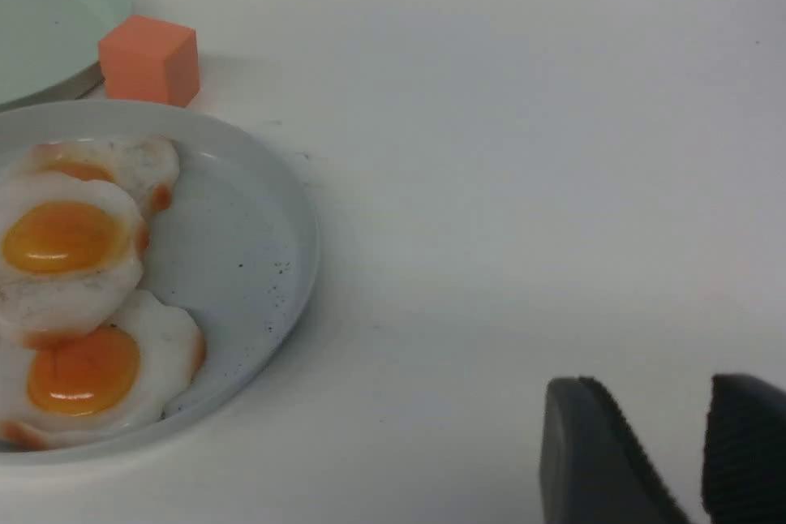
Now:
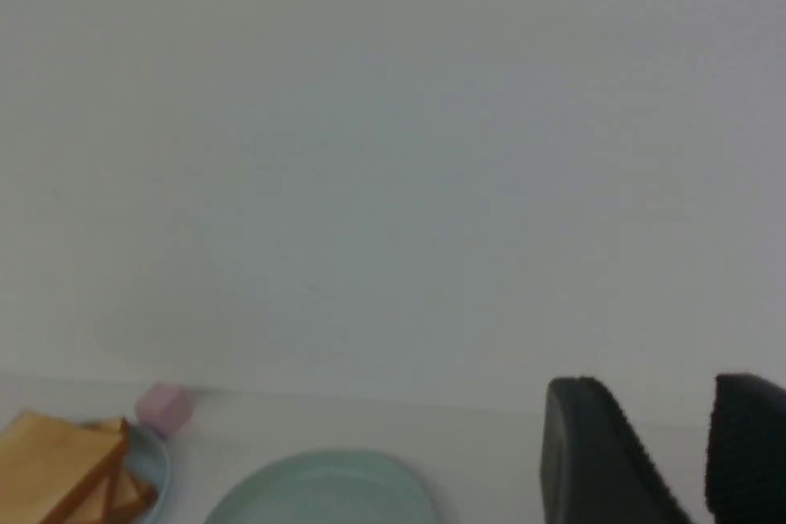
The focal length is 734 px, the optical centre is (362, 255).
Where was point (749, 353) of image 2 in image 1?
out of view
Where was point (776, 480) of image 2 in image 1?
on the gripper
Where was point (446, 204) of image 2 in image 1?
out of view
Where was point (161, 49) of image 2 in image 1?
out of view
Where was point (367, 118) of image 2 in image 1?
out of view
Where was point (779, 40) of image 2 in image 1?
out of view
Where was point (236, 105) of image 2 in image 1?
out of view
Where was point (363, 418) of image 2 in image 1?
out of view
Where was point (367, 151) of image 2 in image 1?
out of view
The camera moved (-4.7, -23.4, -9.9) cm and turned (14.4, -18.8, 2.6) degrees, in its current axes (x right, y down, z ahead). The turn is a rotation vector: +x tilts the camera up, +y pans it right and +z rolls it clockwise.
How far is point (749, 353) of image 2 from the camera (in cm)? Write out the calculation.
Match in image 1: out of view, so can't triangulate
Depth ≈ 58.6 cm
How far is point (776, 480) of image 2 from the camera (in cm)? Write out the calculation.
Match in image 1: it moves with the camera, so can't triangulate
Depth ≈ 10.1 cm
